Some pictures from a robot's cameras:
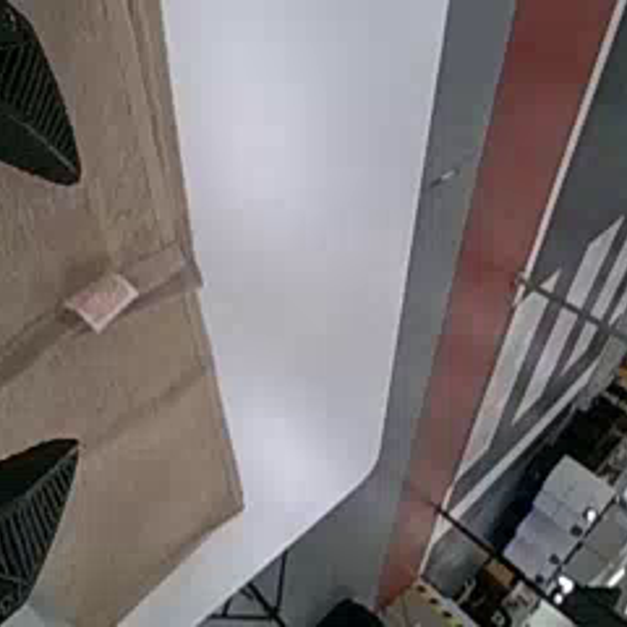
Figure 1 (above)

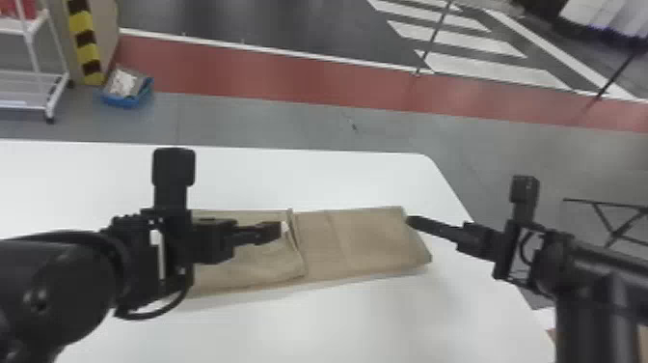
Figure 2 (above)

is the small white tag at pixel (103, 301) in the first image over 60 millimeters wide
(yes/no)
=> No
